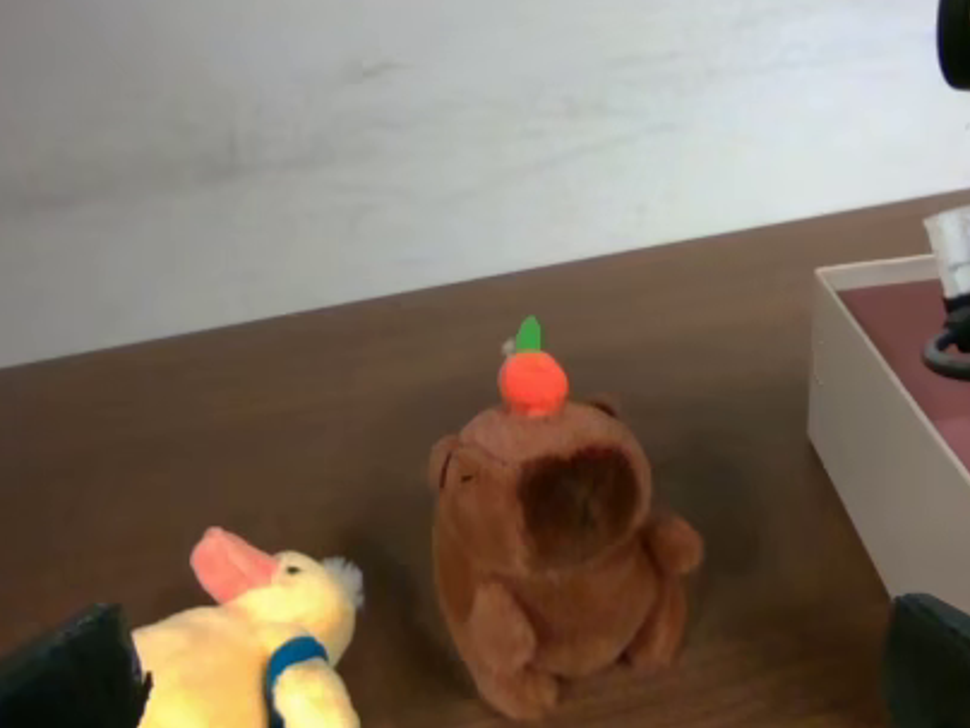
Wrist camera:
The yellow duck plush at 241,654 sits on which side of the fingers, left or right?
left
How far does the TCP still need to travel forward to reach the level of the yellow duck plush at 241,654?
12.1 centimeters
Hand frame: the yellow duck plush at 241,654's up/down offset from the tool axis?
13.0 centimeters down
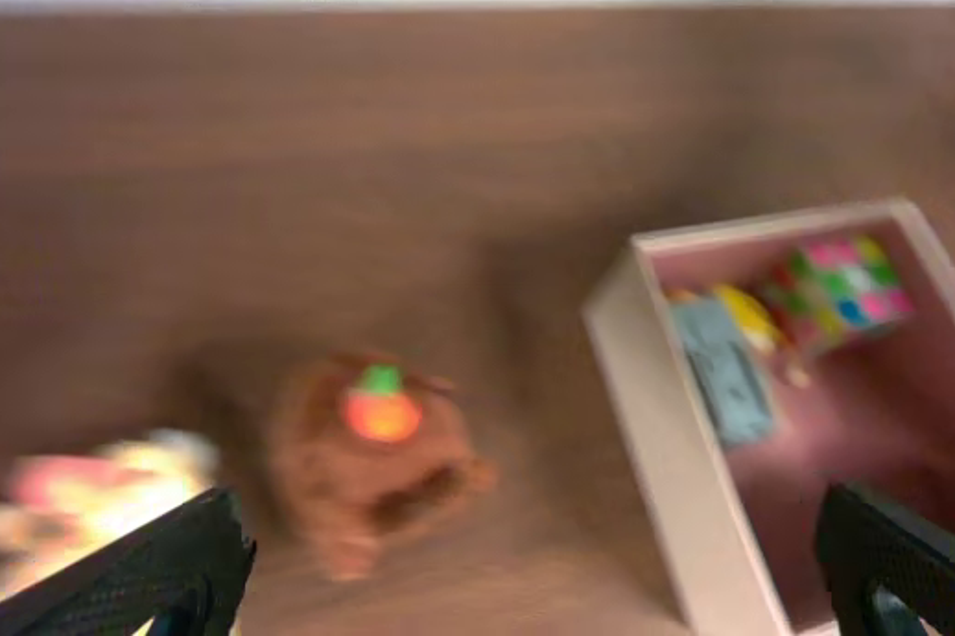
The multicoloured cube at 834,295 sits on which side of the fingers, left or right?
right
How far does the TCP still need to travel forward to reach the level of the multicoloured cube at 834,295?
25.2 centimeters
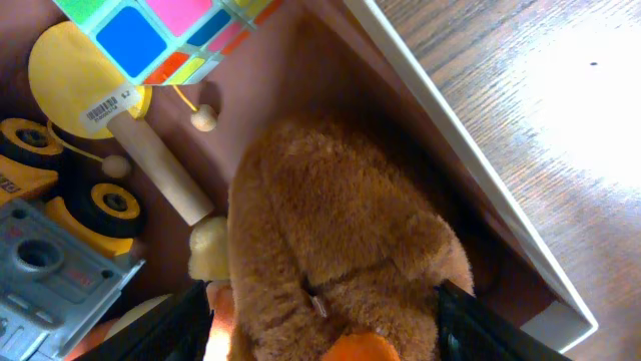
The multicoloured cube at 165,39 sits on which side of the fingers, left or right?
left
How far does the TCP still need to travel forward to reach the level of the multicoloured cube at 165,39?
3.2 centimeters
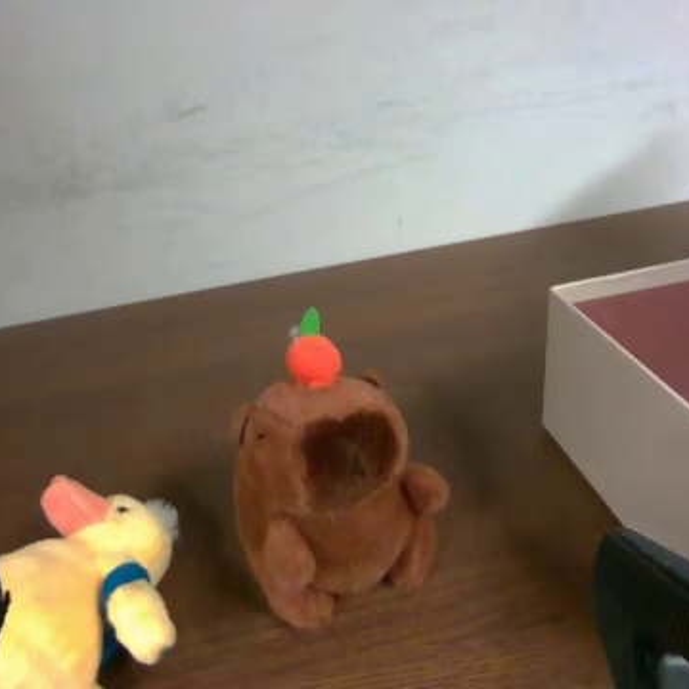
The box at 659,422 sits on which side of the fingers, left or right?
right
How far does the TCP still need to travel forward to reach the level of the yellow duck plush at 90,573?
12.4 centimeters
